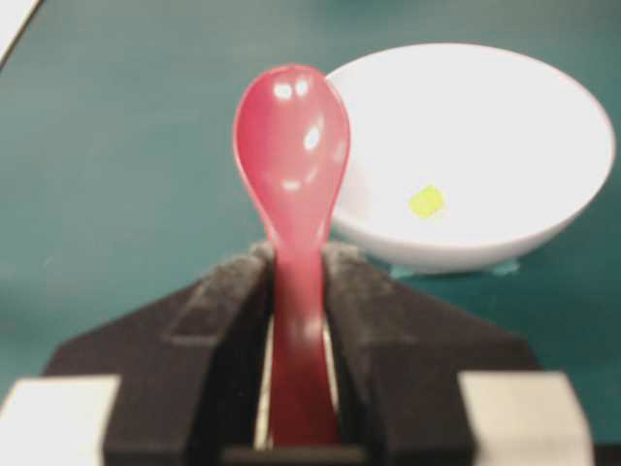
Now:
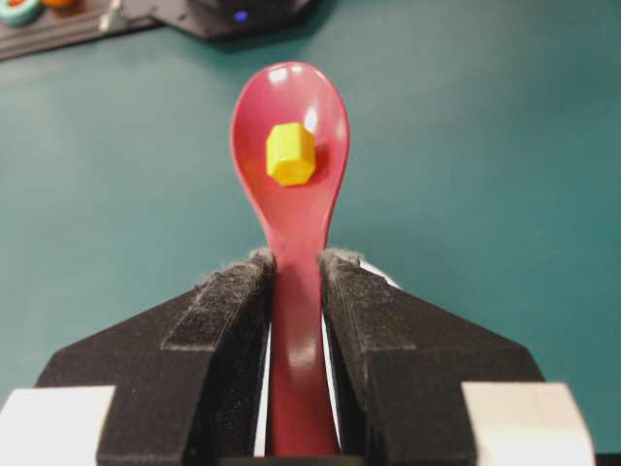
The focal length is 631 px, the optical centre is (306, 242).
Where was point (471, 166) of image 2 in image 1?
[608, 53]
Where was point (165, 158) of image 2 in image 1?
[266, 31]
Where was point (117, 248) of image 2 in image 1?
[208, 92]
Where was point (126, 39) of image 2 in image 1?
out of view
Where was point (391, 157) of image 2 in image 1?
[517, 42]
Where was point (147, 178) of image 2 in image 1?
[245, 43]
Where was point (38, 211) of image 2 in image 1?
[122, 60]
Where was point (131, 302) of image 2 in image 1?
[219, 135]
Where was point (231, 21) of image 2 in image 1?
out of view
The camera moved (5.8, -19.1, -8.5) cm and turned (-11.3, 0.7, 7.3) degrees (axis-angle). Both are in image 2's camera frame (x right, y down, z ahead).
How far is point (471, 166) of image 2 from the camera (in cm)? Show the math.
Same point in image 1: (608, 53)
Lens distortion: small
Corrected for the turn = (608, 53) rotated by (11.3, -0.7, -7.3) degrees = (589, -132)
Shift in y = -132 − 166 = -298 px
Pixels from centre = -132 − 242 = -374 px
Depth = (focal length × move down − pixels from centre × move ahead) ÷ shift = (631 × (-19.1) − (-374) × (-8.5)) ÷ (-298) = (-12052.1 − 3179) ÷ (-298) = -15231.1 ÷ (-298) = 51.1 cm
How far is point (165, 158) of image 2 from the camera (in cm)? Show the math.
Same point in image 1: (266, 31)
Lens distortion: small
Corrected for the turn = (266, 31) rotated by (11.3, -0.7, -7.3) degrees = (217, -111)
Shift in y = -111 − 158 = -269 px
Pixels from centre = -111 − 242 = -353 px
Depth = (focal length × move down − pixels from centre × move ahead) ÷ shift = (631 × (-19.1) − (-353) × (-8.5)) ÷ (-269) = (-12052.1 − 3000.5) ÷ (-269) = -15052.6 ÷ (-269) = 56.0 cm
